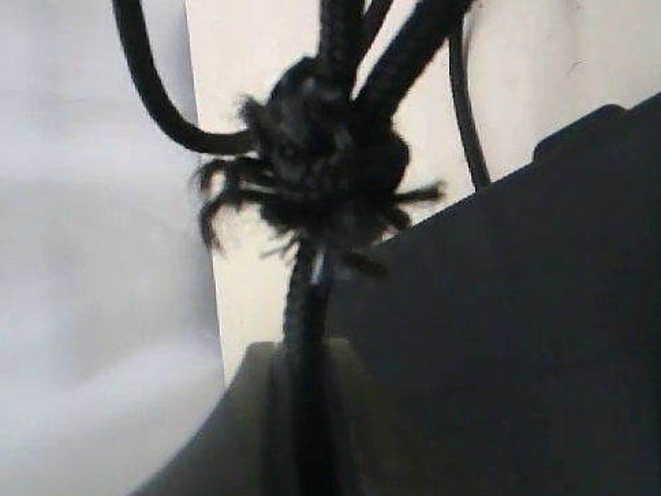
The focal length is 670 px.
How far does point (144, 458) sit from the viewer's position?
43.7 centimetres

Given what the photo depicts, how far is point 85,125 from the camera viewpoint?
1.484ft

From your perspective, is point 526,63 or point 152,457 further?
point 152,457

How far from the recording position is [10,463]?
389mm

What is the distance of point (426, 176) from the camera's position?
1.046 feet

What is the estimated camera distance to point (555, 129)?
26.6 centimetres

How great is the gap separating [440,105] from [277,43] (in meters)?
0.149

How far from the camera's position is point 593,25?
0.252 metres

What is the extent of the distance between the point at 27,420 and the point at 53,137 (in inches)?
7.10

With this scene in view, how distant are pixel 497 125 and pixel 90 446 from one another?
0.311 m

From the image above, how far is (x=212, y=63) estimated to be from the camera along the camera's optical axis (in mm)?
487

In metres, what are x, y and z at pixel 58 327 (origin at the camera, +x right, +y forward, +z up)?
(-0.174, 0.423, -0.050)

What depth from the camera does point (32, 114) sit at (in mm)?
431

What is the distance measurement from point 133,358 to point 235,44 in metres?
0.225

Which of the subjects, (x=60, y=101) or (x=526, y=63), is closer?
(x=526, y=63)

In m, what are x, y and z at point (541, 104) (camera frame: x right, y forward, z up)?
(0.083, 0.269, 0.056)

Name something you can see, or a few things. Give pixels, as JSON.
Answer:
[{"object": "knot", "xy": [316, 171]}]
